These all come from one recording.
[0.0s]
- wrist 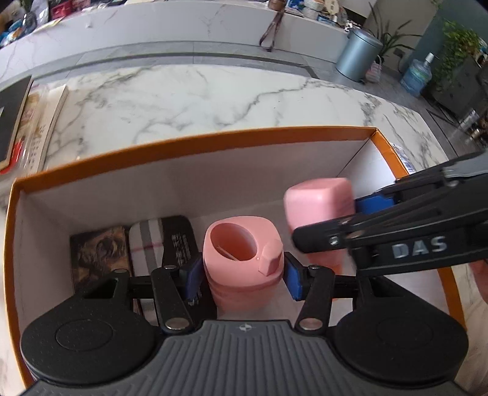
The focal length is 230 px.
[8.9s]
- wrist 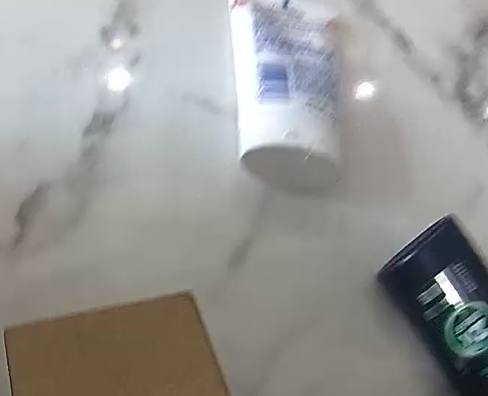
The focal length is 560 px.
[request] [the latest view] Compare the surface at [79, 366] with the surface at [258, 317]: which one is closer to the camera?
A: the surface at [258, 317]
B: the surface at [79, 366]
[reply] B
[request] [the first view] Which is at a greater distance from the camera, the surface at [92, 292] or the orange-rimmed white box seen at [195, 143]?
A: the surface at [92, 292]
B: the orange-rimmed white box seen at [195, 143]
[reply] B
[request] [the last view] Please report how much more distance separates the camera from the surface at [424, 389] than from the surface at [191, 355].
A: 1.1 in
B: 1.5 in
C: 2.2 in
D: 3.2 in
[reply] D
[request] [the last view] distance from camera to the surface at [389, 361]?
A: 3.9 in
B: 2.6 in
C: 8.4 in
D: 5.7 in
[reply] C
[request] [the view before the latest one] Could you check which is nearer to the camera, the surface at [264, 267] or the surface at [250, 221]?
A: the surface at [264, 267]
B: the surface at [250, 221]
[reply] A
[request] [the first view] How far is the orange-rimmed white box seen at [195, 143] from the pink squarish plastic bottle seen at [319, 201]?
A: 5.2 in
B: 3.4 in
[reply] B
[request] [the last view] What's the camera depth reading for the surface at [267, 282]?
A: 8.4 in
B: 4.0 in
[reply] A
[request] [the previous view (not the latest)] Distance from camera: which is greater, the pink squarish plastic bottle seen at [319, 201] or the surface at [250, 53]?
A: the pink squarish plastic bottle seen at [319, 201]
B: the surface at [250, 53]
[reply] B
